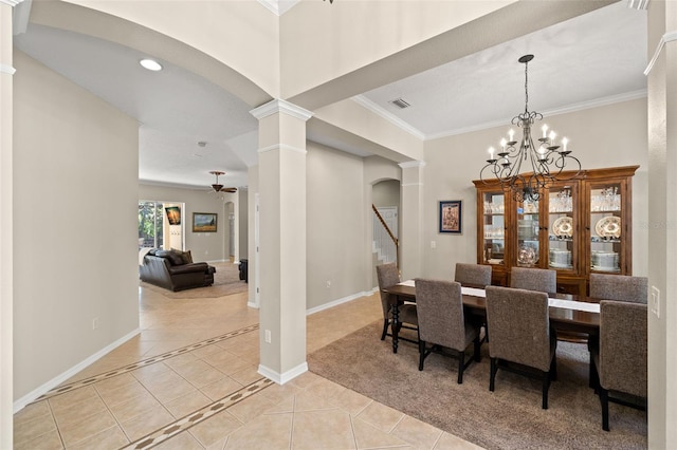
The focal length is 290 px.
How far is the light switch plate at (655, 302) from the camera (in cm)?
128.5
